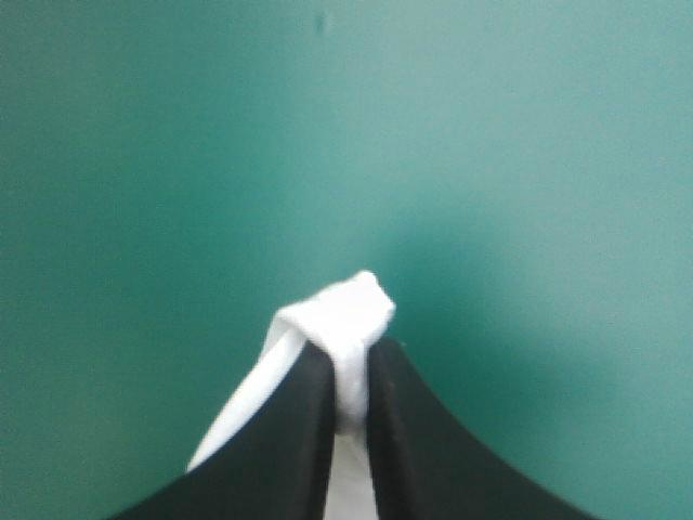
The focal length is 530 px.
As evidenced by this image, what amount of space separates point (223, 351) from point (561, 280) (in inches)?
4.09

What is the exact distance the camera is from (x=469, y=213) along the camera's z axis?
15.7cm

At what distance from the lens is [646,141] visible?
14.8 centimetres

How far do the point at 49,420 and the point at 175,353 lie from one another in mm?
51

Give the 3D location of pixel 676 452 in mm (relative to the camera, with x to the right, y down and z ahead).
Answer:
(90, 59, 147)

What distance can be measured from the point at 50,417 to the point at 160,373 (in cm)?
4.3

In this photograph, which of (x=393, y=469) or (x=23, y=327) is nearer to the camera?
(x=393, y=469)

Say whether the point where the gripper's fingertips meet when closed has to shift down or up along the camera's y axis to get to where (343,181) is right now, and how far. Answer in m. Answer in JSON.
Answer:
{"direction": "up", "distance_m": 0.049}

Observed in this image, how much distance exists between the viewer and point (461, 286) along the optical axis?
157 millimetres

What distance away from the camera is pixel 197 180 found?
0.17 metres

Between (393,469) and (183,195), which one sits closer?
(393,469)

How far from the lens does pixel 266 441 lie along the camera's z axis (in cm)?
7.7

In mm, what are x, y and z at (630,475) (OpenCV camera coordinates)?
(79, 66, 149)

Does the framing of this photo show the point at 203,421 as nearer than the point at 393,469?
No

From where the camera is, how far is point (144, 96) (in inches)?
6.90

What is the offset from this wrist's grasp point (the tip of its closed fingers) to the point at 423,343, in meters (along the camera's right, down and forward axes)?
(0.022, 0.000, 0.036)

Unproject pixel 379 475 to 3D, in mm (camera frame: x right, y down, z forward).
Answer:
(6, 43, 96)

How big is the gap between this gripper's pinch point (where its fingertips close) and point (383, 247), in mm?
49

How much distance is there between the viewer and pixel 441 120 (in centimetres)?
15.8

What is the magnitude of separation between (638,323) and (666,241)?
0.078 ft

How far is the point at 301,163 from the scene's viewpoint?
166mm

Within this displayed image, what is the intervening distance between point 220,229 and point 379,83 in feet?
0.22

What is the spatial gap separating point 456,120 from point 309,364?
8.9 cm

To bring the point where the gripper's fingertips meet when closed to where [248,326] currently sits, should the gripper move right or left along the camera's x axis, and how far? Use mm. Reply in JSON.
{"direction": "left", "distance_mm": 32}

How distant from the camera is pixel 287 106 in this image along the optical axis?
167 mm
